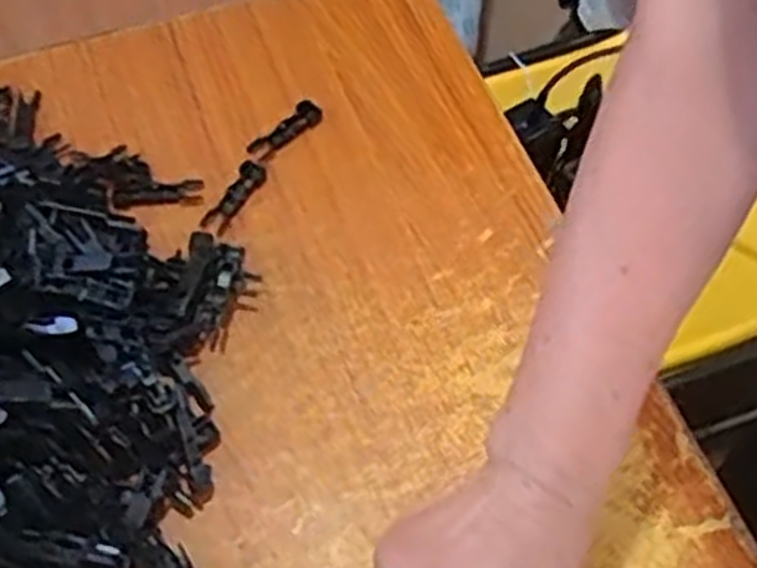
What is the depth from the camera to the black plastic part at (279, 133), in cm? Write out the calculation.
Edges: (249, 157), (315, 102)
Actual span across the line of sight ≈ 5.5 cm
Span in the image = √((315 − 249)² + (157 − 102)²) = 86 px
Focal length ≈ 990 px
Depth = focal length × actual span / span in the image = 990 × 5.5 / 86 = 63.3 cm
